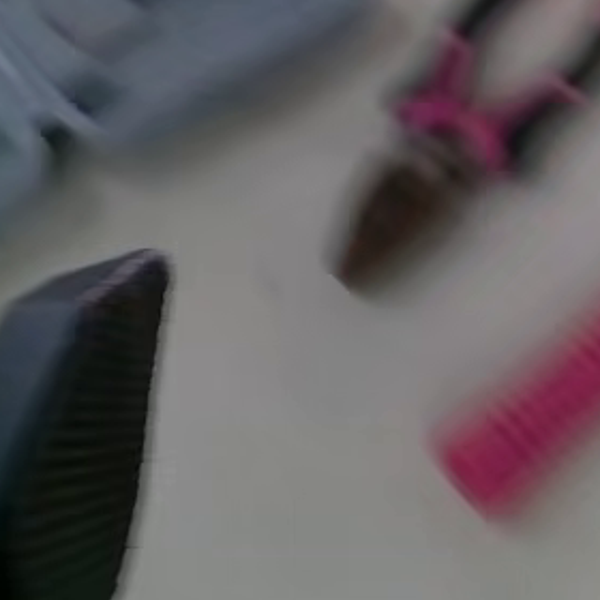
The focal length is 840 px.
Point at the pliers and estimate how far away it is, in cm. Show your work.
Location: (461, 142)
Endpoints: (421, 80), (528, 166)
Span in the image = √((528 − 421)² + (166 − 80)²) = 137 px
Physical span ≈ 4.3 cm
Distance from the camera = focal length × physical span ÷ span in the image = 840 × 4.3 ÷ 137 = 26.4 cm
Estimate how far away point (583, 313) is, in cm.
22.7
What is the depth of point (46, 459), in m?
0.063
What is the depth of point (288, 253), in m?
0.240
